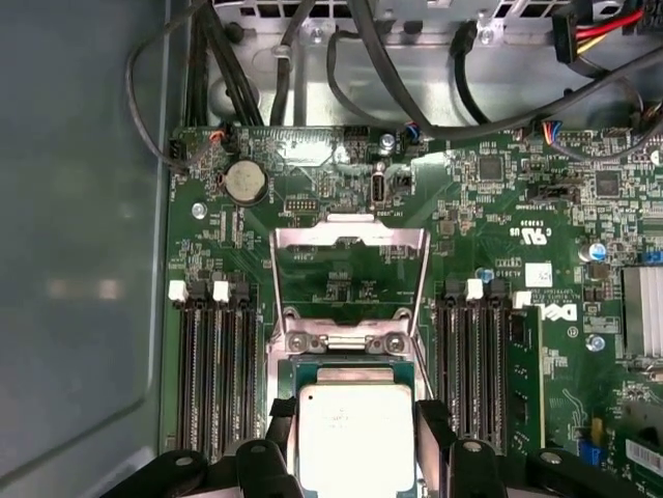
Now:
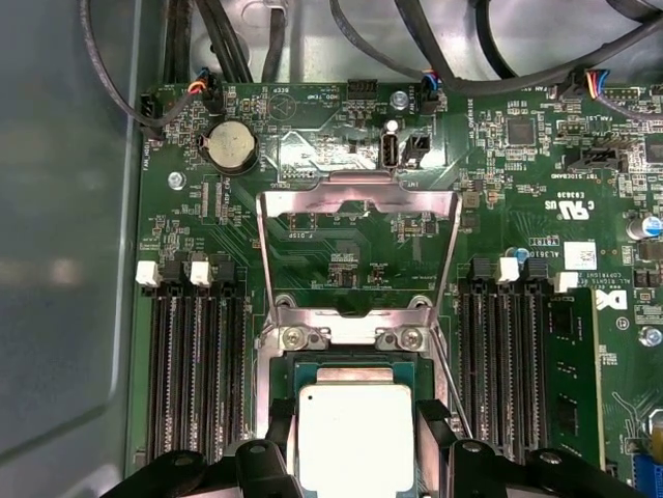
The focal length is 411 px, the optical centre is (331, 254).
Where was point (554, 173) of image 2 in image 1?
[518, 204]
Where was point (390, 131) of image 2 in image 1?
[378, 171]
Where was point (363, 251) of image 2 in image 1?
[355, 270]
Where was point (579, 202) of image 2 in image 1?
[539, 229]
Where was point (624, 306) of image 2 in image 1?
[574, 317]
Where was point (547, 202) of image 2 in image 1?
[512, 229]
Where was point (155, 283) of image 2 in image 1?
[184, 299]
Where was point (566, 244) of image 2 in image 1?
[527, 265]
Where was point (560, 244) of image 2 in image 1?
[522, 265]
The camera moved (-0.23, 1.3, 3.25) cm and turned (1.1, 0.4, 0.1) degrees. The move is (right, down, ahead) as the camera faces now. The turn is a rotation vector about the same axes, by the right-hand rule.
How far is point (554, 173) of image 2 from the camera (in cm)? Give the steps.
Match in image 1: (518, 204)
Lens distortion: small
Corrected for the turn = (518, 204) rotated by (-1.1, -0.4, -0.1) degrees = (514, 212)
Shift in x = 514 - 554 = -40 px
Pixels from centre = 514 - 331 = 183 px
Depth = (focal length · move right - pixels from centre · move ahead) / shift = (411 · (-0.23) - 183 · 3.25) / (-40) = (-94.53 - 594.75) / (-40) = -689.28 / (-40) = 17.2 cm
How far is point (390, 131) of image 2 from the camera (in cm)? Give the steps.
Match in image 1: (378, 171)
Lens distortion: small
Corrected for the turn = (378, 171) rotated by (-1.1, -0.4, -0.1) degrees = (375, 179)
Shift in y = 179 - 131 = 48 px
Pixels from centre = 179 - 254 = -75 px
Depth = (focal length · move down - pixels from centre · move ahead) / shift = (411 · 1.3 - (-75) · 3.25) / 48 = (534.3 - (-243.75)) / 48 = 778.05 / 48 = 16.2 cm
